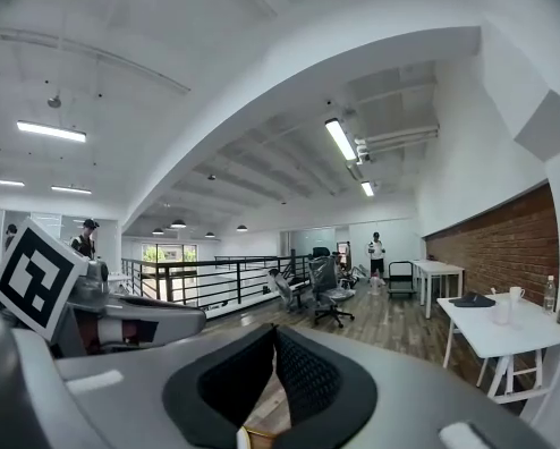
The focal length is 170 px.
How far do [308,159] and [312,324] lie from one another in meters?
3.65

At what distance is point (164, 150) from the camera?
7.281ft

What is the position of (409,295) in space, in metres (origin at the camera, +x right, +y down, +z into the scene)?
(3.013, 1.574, 3.201)

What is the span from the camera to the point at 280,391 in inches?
39.02

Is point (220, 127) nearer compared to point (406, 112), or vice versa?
point (220, 127)

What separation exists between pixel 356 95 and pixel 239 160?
2856 mm

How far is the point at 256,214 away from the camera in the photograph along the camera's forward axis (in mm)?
6202

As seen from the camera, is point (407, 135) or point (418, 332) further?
point (407, 135)

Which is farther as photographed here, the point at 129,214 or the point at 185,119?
the point at 129,214

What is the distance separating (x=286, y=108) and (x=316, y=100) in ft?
5.51

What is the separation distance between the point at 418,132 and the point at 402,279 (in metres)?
2.85

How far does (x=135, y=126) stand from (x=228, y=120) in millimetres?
2969

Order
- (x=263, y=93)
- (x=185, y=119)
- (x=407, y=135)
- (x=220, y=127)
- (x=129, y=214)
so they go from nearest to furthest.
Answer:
(x=263, y=93)
(x=220, y=127)
(x=185, y=119)
(x=407, y=135)
(x=129, y=214)

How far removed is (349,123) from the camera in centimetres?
264.9

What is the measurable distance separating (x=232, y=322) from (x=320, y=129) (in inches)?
147.79

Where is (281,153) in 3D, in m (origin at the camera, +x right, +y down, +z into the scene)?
(0.041, -1.568, 3.675)

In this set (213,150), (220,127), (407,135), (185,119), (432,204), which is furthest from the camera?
(432,204)

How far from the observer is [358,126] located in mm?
2713

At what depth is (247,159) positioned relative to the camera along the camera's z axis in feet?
13.68

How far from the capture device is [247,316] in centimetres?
268.6

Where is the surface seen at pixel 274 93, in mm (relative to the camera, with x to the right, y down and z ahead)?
(-29, -852, 979)

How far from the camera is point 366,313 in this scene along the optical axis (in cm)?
254.5

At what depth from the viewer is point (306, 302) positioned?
2872 mm
